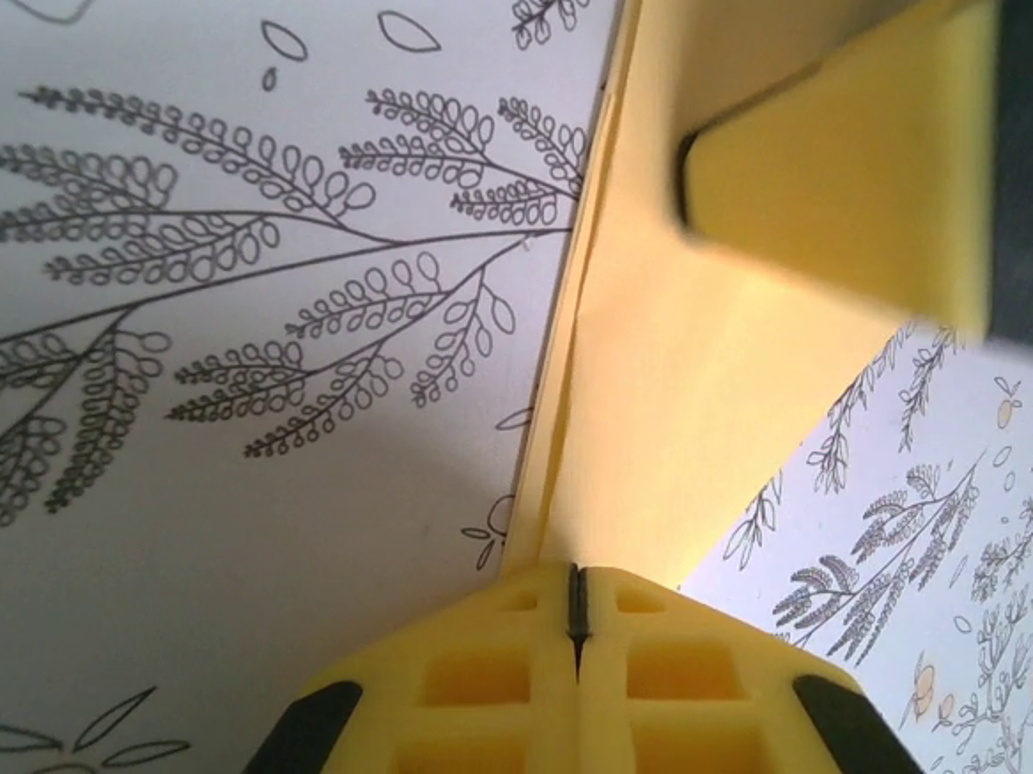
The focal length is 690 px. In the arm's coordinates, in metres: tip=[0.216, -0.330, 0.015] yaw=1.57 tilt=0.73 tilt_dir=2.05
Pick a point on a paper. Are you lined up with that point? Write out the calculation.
Paper: pixel (699, 367)
Where the gripper would land, going straight down: (561, 593)
Offset right in the picture: about 0.027 m
Offset up in the picture: about 0.029 m
Picture right, in the arm's axes = (cos(yaw), sin(yaw)) = (cos(1.57), sin(1.57)) = (0.001, 1.000)
Picture up, in the arm's axes = (-sin(yaw), cos(yaw)) = (-1.000, 0.001)
Move = offset right * picture right + offset up * picture up = 0.027 * (0.001, 1.000) + 0.029 * (-1.000, 0.001) = (-0.029, 0.027) m
New position = tip + move = (0.216, -0.330) + (-0.029, 0.027) = (0.187, -0.303) m
Distance to move = sqrt((-0.029)^2 + 0.027^2) = 0.040 m
Lined up (within 0.02 m)? 0.040 >= 0.02, so no
